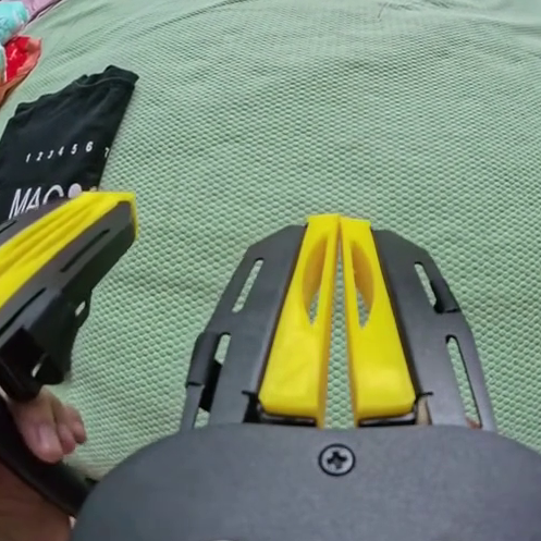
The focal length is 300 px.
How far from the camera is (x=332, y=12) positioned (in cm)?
34.5

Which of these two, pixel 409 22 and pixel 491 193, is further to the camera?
pixel 409 22

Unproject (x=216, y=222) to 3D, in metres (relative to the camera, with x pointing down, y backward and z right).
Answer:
(-0.046, -0.301, -0.055)

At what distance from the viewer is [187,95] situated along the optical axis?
13.36 inches

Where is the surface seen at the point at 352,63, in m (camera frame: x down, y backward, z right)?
(-0.257, -0.314, 0.091)

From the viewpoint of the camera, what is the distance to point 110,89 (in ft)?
1.041

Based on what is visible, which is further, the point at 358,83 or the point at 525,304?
the point at 358,83

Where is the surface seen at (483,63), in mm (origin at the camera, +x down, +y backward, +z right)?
(-287, -285, 283)

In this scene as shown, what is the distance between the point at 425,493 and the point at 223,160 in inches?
12.70

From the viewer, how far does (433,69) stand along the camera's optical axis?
0.968 ft

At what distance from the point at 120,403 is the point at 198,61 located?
0.415 metres

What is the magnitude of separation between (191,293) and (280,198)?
0.411 ft

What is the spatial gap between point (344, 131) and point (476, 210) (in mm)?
164

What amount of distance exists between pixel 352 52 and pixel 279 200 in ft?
0.753

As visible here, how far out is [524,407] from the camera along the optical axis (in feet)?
0.668

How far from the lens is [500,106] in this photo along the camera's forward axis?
26.7 cm

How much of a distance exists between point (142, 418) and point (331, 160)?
32.0 centimetres

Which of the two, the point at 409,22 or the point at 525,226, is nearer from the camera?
the point at 525,226

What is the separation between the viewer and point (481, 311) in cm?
23.2

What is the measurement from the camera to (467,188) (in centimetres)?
25.6

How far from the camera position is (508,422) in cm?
20.4
